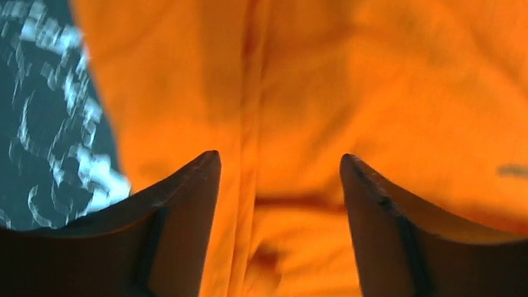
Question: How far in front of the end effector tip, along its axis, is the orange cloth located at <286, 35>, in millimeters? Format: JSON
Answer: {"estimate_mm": 42}

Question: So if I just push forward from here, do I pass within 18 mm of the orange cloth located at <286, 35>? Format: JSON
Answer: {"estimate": false}

